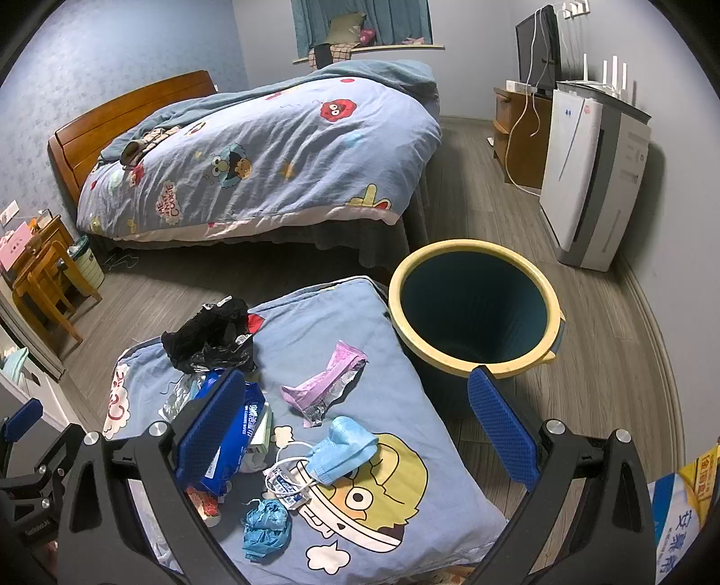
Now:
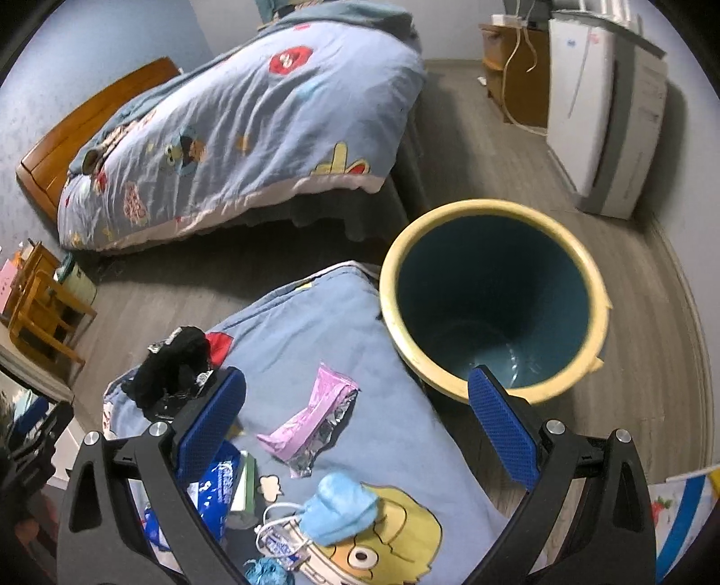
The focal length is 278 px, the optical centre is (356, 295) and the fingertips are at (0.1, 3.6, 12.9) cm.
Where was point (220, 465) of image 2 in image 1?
[246, 407]
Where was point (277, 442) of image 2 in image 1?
[300, 390]
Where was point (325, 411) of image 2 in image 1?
[340, 372]
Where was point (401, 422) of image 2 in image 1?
[398, 386]
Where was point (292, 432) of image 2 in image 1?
[311, 387]
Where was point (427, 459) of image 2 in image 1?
[418, 415]
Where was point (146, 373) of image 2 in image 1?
[193, 326]
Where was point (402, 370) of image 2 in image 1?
[401, 351]
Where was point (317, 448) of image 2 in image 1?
[330, 401]
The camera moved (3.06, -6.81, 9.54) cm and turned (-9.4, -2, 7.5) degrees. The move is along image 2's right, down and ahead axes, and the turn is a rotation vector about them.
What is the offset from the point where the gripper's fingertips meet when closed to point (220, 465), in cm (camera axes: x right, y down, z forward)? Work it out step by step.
Match in image 1: (246, 407)
Lens distortion: too large to triangulate
Depth ≈ 20.7 cm
Right of the camera ≈ -13.1 cm
Down from the camera ≈ 16.4 cm
Offset = (right, down, depth) - fingertips = (-13.1, 16.4, 20.7) - (0.1, 3.6, 12.9) = (-13.2, 12.8, 7.8) cm
Would the fingertips close on that exact spot? no
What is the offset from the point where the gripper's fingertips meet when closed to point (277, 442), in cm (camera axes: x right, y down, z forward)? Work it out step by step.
Match in image 1: (300, 390)
Lens distortion: too large to triangulate
Depth ≈ 21.9 cm
Right of the camera ≈ -7.1 cm
Down from the camera ≈ 13.3 cm
Offset = (right, down, depth) - fingertips = (-7.1, 13.3, 21.9) - (0.1, 3.6, 12.9) = (-7.2, 9.7, 9.0) cm
Would the fingertips close on that exact spot? no
